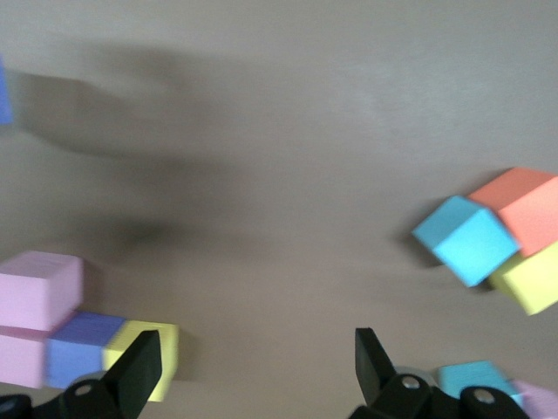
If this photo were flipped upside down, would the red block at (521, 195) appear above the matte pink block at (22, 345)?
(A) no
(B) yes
(A)
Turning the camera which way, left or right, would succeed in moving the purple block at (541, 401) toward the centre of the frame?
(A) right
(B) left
(A)
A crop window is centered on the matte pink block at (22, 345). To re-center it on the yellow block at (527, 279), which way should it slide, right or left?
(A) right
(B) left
(A)
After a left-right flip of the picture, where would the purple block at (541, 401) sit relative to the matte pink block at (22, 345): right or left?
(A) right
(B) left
(B)
